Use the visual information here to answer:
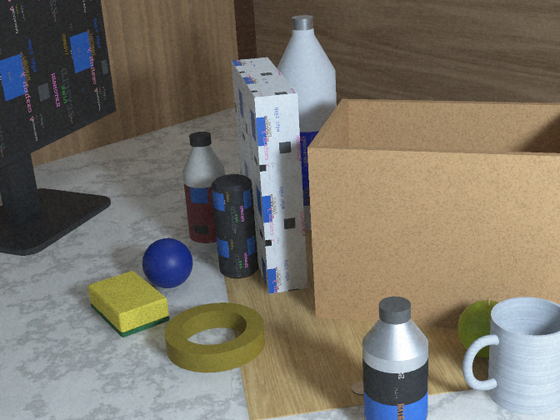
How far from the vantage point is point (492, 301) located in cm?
93.6

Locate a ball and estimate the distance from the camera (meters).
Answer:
(167,262), 1.102 meters

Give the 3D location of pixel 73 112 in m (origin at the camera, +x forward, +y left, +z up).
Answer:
(1.432, 0.345, 0.162)

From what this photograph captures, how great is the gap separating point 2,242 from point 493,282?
0.736 metres

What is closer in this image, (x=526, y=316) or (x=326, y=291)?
(x=526, y=316)

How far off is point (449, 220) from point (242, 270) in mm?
318

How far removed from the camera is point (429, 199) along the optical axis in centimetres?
94.3

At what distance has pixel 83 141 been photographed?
5.530ft

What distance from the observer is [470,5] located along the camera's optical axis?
1482 mm

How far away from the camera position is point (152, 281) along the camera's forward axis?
1117 mm

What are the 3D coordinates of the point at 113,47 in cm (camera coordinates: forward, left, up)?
(167.7, 32.6, 32.0)

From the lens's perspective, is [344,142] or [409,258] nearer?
[409,258]

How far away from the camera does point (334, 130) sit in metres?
1.048

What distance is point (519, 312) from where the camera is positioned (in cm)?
88.1

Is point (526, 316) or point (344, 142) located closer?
point (526, 316)

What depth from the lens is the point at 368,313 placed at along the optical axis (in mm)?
1022

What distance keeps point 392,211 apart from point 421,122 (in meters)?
0.196

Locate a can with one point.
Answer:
(235,226)

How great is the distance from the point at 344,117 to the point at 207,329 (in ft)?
1.065

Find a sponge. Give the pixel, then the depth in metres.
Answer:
(128,303), 1.041 metres
